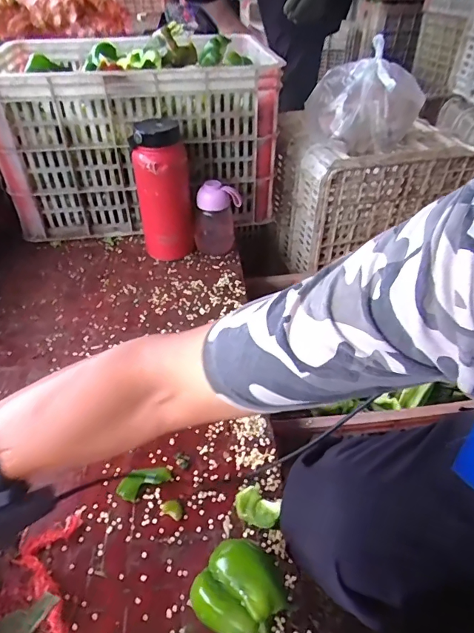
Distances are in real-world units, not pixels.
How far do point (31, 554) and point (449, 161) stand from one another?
0.859 metres

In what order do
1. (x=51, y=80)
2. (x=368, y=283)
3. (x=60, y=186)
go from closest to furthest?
(x=368, y=283) < (x=51, y=80) < (x=60, y=186)

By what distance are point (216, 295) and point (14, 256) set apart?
388mm

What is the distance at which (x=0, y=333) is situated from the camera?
626 mm

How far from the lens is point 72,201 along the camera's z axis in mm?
775

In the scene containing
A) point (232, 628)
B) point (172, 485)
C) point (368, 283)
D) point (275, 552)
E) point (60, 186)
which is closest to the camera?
point (368, 283)

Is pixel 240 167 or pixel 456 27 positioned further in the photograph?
pixel 456 27

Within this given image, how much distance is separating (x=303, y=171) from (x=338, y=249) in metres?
0.170

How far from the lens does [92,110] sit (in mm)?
678

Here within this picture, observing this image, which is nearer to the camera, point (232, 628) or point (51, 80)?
point (232, 628)

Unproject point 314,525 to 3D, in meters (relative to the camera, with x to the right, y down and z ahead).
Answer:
(0.068, 0.184, 0.373)

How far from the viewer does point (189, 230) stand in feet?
2.443

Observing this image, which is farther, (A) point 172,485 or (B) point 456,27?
(B) point 456,27

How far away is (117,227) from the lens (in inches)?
32.47

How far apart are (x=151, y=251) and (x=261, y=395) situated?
0.549 metres

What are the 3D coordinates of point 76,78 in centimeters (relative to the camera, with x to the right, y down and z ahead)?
(-24.5, -36.3, 64.5)

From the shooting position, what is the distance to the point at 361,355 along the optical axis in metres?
0.239

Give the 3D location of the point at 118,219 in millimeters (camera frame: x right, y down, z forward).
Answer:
(-227, -188, 814)

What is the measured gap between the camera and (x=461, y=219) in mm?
196

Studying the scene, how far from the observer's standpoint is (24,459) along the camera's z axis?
31.5 cm

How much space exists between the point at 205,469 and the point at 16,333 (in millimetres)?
361

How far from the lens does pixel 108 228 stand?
824mm

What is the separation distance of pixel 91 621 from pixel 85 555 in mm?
56
